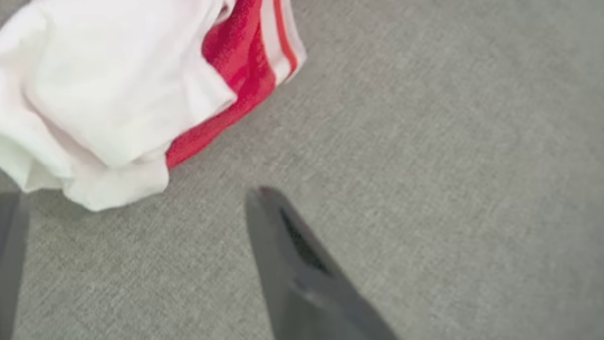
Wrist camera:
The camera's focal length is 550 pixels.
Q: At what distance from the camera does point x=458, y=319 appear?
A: around 10in
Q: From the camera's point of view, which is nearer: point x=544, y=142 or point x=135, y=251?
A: point x=135, y=251
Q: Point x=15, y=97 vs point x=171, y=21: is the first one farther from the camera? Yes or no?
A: no
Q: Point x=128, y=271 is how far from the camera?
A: around 7in
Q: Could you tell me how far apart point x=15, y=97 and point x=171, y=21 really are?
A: around 2in
